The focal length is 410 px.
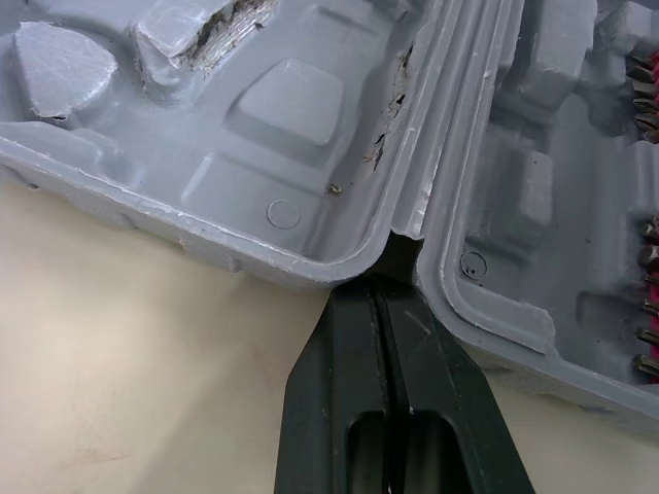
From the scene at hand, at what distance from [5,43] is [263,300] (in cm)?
8.9

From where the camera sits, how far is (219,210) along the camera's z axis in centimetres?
10.1

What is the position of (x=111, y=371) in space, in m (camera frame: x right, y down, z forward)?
(-0.047, 0.026, 0.086)

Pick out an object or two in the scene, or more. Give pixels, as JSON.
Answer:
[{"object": "hinge notch", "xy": [390, 253]}]

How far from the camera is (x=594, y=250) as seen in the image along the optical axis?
115 mm

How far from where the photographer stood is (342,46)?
0.133 meters

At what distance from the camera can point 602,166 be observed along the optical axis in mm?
130

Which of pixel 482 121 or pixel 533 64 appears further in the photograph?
pixel 533 64

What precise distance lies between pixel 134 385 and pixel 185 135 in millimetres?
63

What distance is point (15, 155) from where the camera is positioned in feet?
0.250

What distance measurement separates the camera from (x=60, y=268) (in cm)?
9.0

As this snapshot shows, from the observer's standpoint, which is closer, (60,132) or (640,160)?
(60,132)

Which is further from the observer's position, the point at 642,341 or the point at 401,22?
the point at 401,22

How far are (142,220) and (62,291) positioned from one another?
26 millimetres

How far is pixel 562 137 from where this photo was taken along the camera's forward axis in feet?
0.439

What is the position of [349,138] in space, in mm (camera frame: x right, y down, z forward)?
(5, -32, 116)

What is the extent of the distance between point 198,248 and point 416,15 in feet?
0.384

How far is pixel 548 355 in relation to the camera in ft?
0.255
